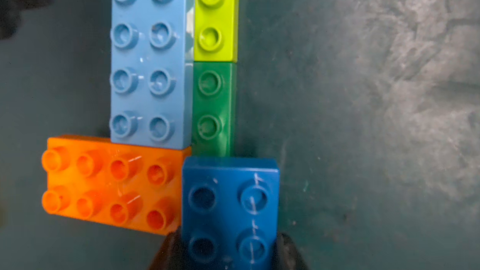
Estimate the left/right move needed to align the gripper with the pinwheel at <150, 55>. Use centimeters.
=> Left by 2.9 centimeters
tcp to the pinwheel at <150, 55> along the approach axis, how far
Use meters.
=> About 0.027 meters
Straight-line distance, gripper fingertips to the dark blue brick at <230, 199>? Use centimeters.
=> About 3.0 centimeters
